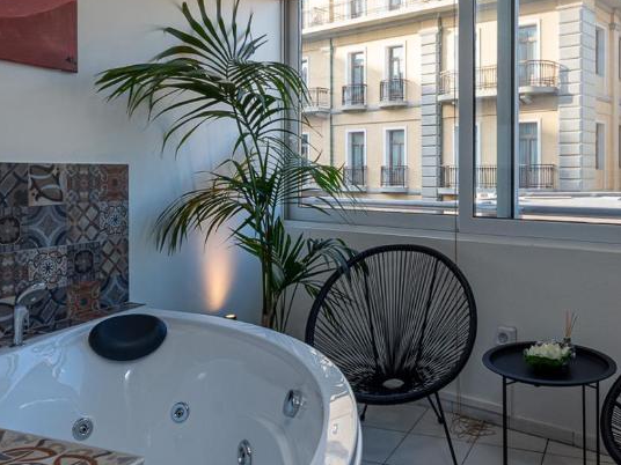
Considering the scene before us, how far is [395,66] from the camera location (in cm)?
293

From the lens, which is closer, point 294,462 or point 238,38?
point 294,462

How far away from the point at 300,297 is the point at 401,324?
2.81ft

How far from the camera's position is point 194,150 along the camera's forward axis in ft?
9.74

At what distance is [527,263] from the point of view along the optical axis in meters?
2.37

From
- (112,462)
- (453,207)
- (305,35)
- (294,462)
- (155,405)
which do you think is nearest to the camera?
(112,462)

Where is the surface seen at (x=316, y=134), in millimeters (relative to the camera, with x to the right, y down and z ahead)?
(53, -589, 3296)

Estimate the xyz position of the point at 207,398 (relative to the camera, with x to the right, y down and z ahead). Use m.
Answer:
(-0.35, 0.60, 2.22)

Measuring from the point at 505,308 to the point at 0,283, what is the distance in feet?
6.53

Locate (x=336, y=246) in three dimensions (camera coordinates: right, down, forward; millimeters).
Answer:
(151, 67, 2889)

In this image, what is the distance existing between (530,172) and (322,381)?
57.2 inches

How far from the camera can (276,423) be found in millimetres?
1934

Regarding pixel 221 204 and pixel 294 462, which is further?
pixel 221 204

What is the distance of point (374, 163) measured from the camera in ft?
10.1

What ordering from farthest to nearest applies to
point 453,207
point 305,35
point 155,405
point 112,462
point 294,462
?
point 305,35 > point 453,207 > point 155,405 > point 294,462 > point 112,462

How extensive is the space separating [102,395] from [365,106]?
1857 millimetres

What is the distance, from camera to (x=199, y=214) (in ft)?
9.10

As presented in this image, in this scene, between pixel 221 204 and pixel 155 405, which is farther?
pixel 221 204

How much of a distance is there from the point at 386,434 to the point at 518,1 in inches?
83.9

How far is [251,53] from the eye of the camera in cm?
299

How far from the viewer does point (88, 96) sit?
2.49 meters

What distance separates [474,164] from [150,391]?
1695 millimetres

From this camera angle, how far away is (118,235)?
104 inches
